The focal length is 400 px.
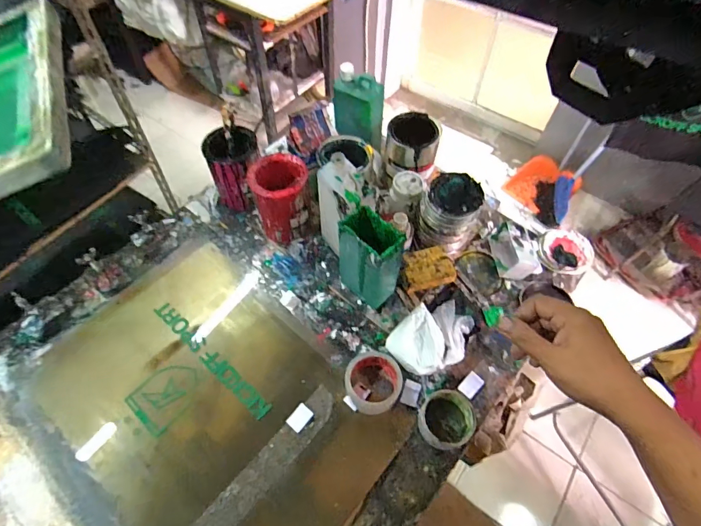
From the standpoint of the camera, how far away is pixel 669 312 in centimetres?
164.2

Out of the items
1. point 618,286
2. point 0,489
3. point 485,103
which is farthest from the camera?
point 485,103

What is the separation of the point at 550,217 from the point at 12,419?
2046 mm

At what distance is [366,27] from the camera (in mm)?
2110

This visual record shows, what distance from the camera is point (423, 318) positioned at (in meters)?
0.710

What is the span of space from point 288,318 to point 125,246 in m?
0.364

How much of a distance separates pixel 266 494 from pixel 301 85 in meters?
2.021

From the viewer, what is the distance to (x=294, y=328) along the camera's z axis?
0.755m

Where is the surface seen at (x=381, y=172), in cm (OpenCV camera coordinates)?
(6.8, -19.9, 88.7)

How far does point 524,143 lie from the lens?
2131 mm

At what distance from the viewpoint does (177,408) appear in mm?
676

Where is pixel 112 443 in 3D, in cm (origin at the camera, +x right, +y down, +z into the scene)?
(-38.1, 28.8, 64.5)

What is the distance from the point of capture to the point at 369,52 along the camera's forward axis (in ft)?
7.218

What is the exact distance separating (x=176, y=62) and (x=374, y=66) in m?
1.212

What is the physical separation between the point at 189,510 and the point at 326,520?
203mm

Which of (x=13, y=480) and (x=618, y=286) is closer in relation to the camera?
(x=13, y=480)

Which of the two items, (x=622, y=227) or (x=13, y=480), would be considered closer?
(x=13, y=480)

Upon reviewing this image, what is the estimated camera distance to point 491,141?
226.7 centimetres

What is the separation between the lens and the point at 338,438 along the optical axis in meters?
0.649

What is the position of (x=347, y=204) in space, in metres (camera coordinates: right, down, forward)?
(-0.005, -0.094, 0.647)

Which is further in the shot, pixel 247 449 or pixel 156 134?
pixel 156 134

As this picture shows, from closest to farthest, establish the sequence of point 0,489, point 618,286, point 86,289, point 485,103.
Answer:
point 0,489, point 86,289, point 618,286, point 485,103

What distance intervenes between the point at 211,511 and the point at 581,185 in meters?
1.958
